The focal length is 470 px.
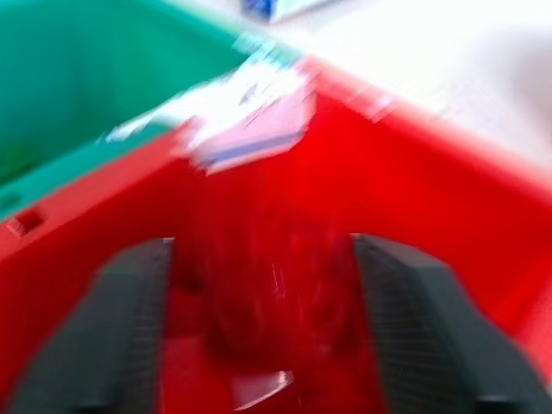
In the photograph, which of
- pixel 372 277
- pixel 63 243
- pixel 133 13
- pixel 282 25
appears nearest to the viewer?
pixel 372 277

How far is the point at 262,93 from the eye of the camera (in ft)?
0.570

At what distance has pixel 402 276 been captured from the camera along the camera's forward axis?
0.076 metres

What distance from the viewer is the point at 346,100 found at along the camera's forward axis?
0.592ft

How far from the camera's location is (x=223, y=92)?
169mm

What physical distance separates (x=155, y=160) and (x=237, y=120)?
0.117ft

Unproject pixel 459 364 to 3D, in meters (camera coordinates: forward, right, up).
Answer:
(0.060, 0.023, -0.020)

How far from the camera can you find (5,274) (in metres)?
0.106

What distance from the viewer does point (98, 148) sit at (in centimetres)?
13.7

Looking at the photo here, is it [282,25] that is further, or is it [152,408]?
[282,25]

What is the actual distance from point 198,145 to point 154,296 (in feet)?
0.266

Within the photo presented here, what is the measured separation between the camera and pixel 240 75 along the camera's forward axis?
180 mm

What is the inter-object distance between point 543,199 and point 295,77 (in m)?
0.094

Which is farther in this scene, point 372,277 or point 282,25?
point 282,25

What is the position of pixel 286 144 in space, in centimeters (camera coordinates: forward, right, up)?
(18.4, 0.4, 2.4)

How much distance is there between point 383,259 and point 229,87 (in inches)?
4.26

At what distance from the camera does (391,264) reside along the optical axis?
0.081 meters

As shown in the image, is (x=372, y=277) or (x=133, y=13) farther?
(x=133, y=13)

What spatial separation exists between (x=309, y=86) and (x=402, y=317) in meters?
0.129

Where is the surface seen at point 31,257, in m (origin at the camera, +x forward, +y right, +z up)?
(0.110, -0.060, -0.012)

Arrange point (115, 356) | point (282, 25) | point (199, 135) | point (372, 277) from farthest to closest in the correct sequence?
point (282, 25)
point (199, 135)
point (372, 277)
point (115, 356)

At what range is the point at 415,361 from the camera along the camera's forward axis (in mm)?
70

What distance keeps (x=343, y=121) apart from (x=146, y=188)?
0.273ft
